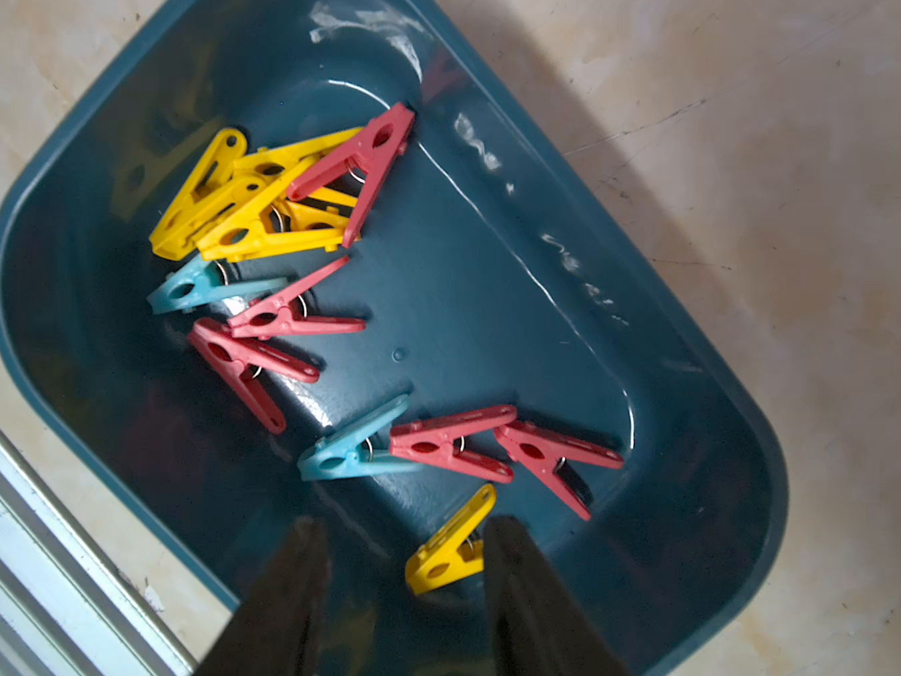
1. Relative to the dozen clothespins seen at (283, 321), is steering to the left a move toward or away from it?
Toward
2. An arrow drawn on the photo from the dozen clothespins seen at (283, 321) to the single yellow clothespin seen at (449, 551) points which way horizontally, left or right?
Right
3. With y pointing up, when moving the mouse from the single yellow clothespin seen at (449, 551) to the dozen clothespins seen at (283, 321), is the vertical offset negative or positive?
Positive
